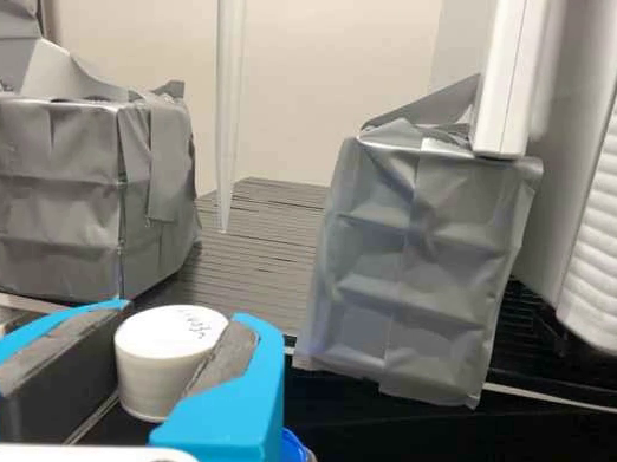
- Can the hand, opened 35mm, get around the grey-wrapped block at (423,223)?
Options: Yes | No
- No
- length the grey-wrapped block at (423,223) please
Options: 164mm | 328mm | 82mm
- 164mm
